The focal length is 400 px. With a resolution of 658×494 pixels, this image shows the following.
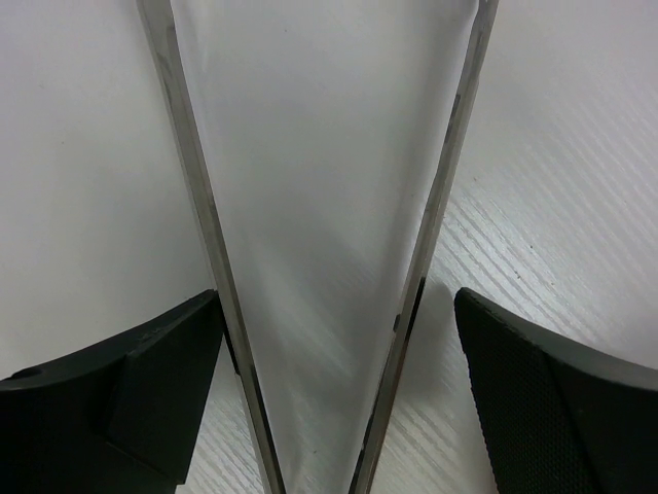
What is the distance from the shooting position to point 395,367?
0.150 m

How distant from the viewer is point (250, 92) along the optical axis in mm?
148

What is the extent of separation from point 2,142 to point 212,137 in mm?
77

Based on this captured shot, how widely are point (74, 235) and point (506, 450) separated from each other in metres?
0.157

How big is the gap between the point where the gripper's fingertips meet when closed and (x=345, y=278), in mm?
8

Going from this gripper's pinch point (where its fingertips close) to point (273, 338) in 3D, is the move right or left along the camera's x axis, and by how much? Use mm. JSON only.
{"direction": "left", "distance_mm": 23}

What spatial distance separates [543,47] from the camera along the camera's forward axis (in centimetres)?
15.0

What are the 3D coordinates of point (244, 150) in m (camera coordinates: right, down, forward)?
(-0.033, -0.036, 0.148)

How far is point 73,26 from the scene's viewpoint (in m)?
0.147

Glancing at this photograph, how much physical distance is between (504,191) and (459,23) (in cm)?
6.5

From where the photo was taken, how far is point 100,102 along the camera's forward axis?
14.7 centimetres

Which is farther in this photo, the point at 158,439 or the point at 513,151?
the point at 513,151

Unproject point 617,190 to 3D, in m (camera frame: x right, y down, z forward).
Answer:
(0.108, -0.022, 0.151)

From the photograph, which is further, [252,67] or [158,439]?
[252,67]

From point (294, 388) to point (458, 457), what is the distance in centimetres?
6.7

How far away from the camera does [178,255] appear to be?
0.487 feet

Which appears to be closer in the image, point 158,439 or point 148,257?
point 158,439

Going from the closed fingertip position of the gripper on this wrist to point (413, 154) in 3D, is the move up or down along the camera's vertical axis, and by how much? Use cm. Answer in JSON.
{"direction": "up", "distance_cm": 5.4}

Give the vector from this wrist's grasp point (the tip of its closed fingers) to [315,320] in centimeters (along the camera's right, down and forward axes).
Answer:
(-0.8, 0.8, 0.0)

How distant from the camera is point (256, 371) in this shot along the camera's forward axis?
149mm

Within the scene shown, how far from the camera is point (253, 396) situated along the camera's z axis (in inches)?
5.89

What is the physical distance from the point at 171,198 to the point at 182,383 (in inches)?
2.83

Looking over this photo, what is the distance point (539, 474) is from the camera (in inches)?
3.20

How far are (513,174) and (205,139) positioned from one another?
0.380 feet

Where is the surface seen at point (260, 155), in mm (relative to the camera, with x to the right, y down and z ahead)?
(-27, -34, 148)
